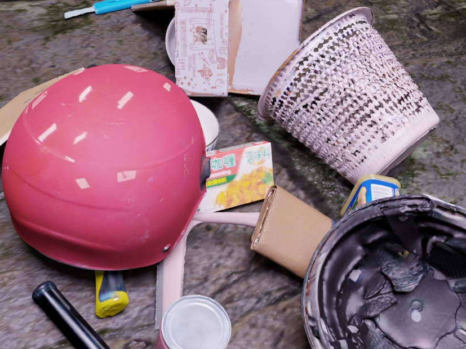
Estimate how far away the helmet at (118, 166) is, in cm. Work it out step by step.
Opposite edges: (1, 166), (209, 166)
True size ≈ 21.4 cm
Apparent size = 209 - 1 = 208 px
Focal length ≈ 520 px
Depth = focal length × true size / apparent size = 520 × 21.4 / 208 = 53.5 cm
